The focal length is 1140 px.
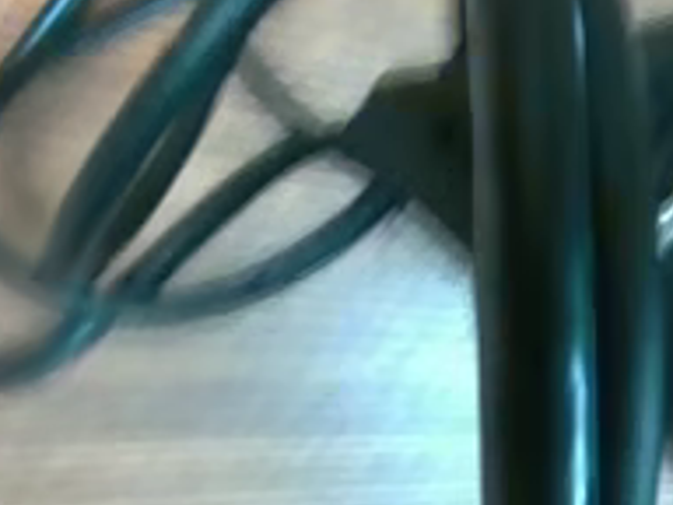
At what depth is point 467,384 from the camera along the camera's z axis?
305 millimetres

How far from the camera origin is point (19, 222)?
24.6 cm

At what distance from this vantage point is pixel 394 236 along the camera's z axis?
0.290 m

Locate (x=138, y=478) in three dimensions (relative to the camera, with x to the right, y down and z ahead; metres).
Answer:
(-0.042, 0.050, 0.261)

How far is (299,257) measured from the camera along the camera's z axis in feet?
0.911

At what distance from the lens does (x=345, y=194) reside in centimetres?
28.3

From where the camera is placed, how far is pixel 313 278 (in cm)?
28.0

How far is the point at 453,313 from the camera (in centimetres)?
30.1

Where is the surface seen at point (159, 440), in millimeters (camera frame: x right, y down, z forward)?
(-38, 42, 263)

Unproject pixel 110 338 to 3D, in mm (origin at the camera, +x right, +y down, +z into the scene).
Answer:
(-47, 19, 257)

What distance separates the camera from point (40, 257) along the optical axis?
248mm

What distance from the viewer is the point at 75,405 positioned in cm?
25.3
